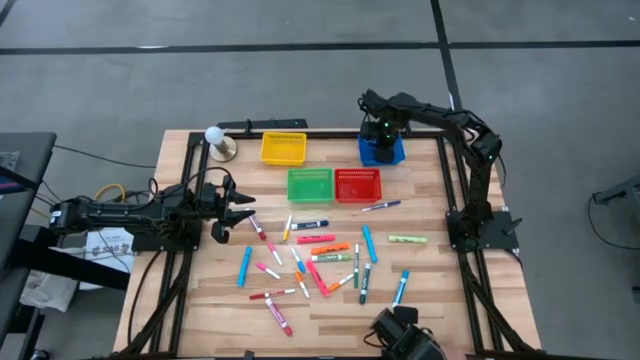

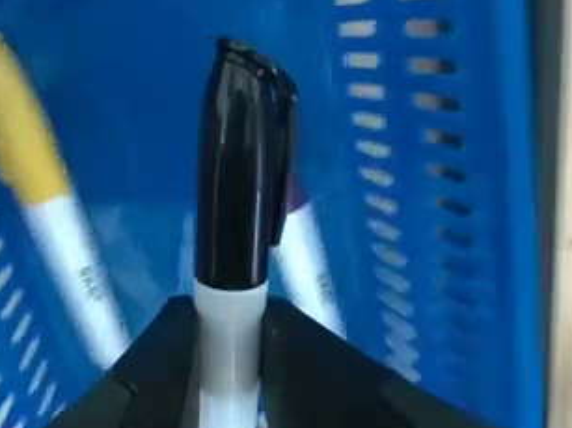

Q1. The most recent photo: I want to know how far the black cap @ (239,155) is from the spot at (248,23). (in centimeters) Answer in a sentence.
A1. I get 6 centimeters.

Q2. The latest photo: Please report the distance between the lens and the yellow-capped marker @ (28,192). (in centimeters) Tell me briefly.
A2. Depth: 13 centimeters.

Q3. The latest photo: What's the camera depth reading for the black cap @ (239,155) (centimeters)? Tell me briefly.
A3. Depth: 9 centimeters.

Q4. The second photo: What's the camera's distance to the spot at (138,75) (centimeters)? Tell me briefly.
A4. About 14 centimeters.

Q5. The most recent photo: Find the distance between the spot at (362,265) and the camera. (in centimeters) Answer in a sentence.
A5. It's 17 centimeters away.

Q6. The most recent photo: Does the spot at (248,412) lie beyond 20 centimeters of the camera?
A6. No

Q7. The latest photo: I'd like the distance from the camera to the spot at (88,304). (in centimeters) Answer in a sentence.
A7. The spot at (88,304) sits about 15 centimeters away.

